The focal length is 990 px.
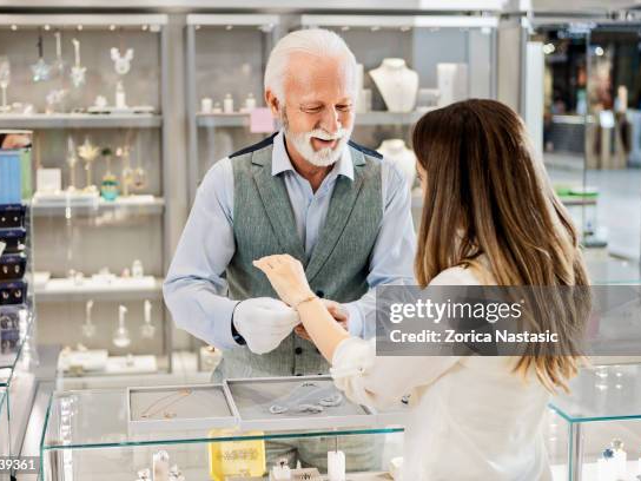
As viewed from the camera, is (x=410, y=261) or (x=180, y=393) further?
(x=410, y=261)

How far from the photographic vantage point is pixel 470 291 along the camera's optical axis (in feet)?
5.42

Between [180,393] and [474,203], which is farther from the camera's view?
[180,393]

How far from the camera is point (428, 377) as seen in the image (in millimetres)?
1639

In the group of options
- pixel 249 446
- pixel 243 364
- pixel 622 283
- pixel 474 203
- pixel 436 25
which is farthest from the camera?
pixel 436 25

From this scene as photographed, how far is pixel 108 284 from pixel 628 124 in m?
3.34

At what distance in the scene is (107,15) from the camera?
5.55 meters

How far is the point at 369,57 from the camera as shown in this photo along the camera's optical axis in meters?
5.91

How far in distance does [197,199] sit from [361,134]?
11.1ft

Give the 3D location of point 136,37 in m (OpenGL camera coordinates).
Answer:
(-1.07, 1.18, -5.77)

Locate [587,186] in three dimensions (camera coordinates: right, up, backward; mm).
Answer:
(1636, 329, -6098)

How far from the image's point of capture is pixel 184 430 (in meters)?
1.95

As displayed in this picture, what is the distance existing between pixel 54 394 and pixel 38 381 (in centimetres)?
99

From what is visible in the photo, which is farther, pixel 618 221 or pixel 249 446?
pixel 618 221

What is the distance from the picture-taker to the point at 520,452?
1.71m

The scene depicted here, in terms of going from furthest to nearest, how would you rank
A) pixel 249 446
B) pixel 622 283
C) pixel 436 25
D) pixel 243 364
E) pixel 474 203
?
1. pixel 436 25
2. pixel 622 283
3. pixel 243 364
4. pixel 249 446
5. pixel 474 203

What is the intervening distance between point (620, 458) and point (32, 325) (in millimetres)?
1951

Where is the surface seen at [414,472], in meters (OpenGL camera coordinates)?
(0.16, -0.40, -1.73)

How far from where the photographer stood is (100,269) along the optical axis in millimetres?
5906

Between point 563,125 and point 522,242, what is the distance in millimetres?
4631

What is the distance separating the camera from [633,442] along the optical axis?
7.23 feet

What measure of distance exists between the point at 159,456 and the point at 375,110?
4.18 metres

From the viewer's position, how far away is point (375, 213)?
8.62ft
